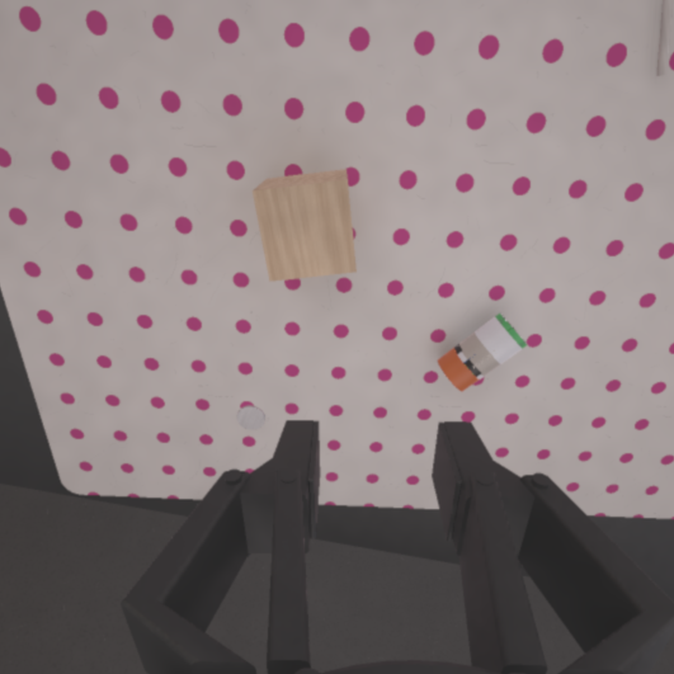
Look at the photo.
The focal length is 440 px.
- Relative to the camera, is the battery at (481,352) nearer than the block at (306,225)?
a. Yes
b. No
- b. No
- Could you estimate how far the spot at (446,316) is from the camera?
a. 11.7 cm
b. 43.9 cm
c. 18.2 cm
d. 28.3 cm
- d. 28.3 cm
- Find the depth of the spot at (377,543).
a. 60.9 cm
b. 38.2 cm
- b. 38.2 cm
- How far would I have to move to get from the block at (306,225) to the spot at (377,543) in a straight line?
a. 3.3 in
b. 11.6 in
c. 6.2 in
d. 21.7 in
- b. 11.6 in
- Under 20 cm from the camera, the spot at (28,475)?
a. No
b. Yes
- a. No
